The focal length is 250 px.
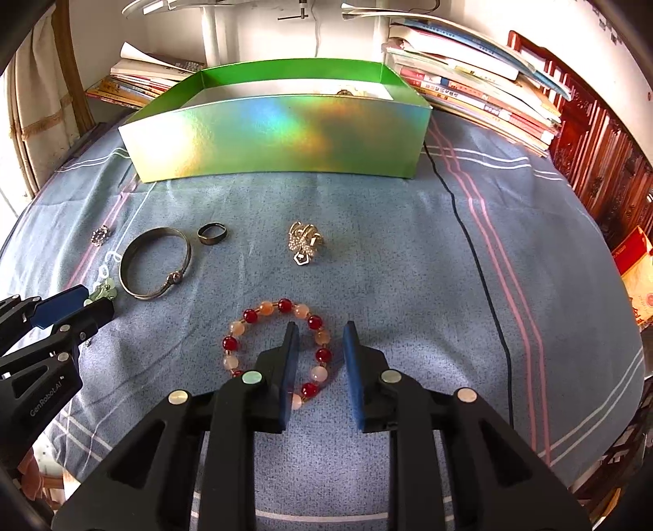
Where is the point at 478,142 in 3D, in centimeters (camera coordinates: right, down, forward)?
(20.5, -16.3, 25.6)

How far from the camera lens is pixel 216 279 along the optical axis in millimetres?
149

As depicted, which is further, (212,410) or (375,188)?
(375,188)

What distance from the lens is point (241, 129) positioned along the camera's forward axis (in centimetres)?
17.1

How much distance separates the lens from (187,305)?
0.137m

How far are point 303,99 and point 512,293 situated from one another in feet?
0.681

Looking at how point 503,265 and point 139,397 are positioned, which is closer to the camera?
point 139,397

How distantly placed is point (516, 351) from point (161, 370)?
0.217 m

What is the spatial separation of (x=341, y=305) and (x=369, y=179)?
0.121 m

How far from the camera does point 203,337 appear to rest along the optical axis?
12.7 cm

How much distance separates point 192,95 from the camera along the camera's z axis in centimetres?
26.0

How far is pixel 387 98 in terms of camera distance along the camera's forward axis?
26.3 centimetres

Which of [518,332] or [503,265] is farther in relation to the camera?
[503,265]

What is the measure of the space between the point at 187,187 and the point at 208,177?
0.86 inches

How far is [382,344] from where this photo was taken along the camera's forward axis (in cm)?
12.8

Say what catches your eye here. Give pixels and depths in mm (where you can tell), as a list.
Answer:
- brooch [304, 243]: 148 mm
- green box [282, 139]: 181 mm
- red bead bracelet [285, 306]

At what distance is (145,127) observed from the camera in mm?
154

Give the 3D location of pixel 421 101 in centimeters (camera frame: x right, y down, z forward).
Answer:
(8.2, -13.7, 16.5)
